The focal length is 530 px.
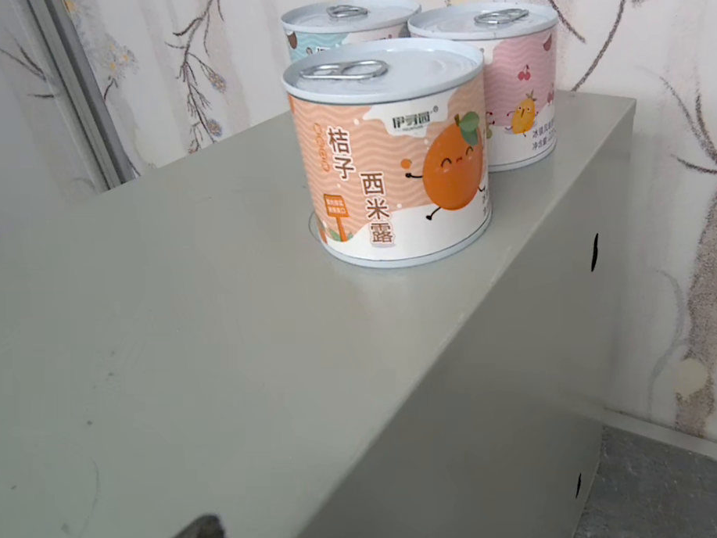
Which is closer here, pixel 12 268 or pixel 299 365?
pixel 299 365

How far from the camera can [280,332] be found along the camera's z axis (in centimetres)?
18.7

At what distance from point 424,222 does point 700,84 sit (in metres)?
0.329

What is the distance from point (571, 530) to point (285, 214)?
14.25 inches

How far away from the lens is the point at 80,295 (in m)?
0.227

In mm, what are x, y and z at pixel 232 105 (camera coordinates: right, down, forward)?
(-144, -190, 701)

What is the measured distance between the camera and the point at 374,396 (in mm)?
155

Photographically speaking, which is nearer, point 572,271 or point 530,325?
point 530,325

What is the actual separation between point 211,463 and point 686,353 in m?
0.502

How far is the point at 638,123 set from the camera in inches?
16.35

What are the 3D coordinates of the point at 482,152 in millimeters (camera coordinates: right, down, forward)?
(49, -43, 201)

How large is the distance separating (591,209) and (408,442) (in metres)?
0.180

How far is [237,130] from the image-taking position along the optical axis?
71.9 cm

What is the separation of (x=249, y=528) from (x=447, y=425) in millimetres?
70

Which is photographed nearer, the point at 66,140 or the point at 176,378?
the point at 176,378

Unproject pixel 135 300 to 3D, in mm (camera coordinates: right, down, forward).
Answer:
(-76, 10, 218)

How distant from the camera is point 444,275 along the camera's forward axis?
7.65 inches

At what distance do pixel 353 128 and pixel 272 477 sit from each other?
0.101 metres

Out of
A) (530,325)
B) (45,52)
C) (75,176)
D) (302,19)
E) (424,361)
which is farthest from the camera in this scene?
(75,176)

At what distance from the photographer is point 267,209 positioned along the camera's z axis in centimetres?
26.3

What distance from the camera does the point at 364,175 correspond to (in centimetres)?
18.7

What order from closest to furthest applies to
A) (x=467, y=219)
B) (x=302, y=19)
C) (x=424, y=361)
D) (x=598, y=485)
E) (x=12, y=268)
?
1. (x=424, y=361)
2. (x=467, y=219)
3. (x=12, y=268)
4. (x=302, y=19)
5. (x=598, y=485)

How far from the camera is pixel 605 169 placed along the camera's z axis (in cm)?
28.0
